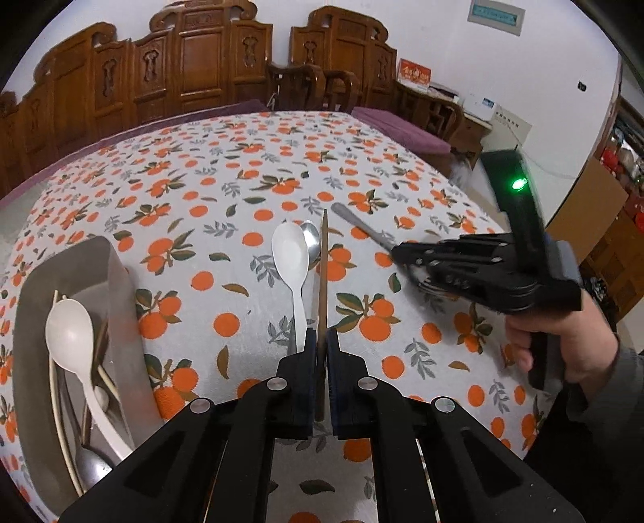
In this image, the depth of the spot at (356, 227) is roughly 27.9 cm.
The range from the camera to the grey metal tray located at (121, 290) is 14.2 cm.
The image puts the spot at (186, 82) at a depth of 75.2 cm.
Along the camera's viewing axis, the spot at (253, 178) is 31.5 cm out.
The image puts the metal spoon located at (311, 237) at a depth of 23.0 cm.
